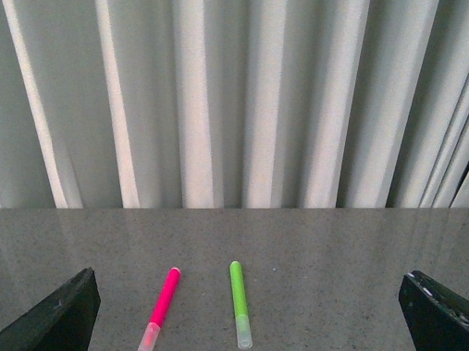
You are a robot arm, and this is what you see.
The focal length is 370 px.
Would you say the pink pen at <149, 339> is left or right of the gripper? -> Left
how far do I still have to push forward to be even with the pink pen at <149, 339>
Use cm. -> About 19.5 centimetres
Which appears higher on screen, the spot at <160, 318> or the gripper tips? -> The gripper tips
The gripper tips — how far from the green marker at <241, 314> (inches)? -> About 13.8 inches
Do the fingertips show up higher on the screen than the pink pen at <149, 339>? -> Yes
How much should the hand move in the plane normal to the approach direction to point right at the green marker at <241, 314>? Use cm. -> 2.6 centimetres right / 26.4 centimetres down
